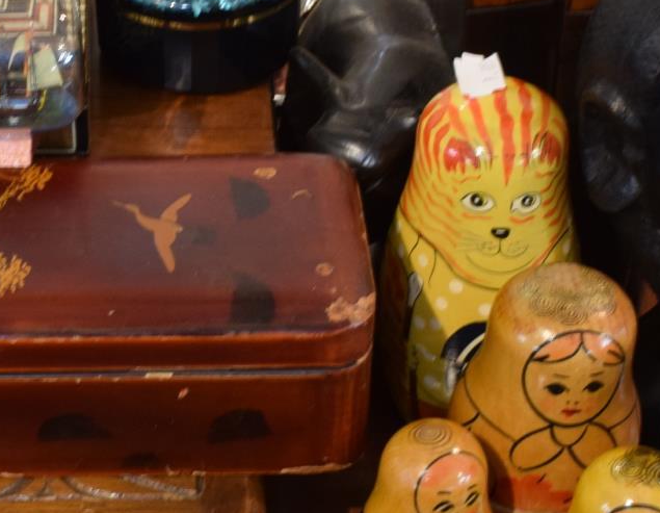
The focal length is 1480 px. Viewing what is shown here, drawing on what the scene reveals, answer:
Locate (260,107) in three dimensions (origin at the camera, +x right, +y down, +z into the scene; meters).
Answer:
(-0.04, -0.08, 0.77)

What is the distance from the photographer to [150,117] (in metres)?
0.75

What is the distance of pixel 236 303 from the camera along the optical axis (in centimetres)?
60

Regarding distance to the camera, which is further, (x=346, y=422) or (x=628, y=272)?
(x=628, y=272)

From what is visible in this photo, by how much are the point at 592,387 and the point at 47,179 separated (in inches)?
10.0

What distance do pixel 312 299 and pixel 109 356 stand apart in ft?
0.28

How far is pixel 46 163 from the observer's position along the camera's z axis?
673 millimetres

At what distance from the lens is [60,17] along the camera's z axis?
0.67 m

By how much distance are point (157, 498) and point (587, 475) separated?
0.18 meters

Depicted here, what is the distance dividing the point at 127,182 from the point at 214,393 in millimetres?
113

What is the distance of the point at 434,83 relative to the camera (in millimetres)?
715

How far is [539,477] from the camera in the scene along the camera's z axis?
25.1 inches

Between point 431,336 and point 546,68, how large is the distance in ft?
0.53

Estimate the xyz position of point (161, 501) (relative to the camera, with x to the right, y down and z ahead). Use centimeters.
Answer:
(-7, 10, 63)

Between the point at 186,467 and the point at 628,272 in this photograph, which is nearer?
the point at 186,467

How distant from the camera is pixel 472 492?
1.90ft

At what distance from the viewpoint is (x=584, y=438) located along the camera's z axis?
627mm

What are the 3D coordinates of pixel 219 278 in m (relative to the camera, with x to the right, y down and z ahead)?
(-0.05, 0.01, 0.61)

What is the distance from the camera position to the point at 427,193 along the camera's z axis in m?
0.66

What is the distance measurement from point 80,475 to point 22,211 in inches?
4.6

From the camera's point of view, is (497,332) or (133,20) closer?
(497,332)
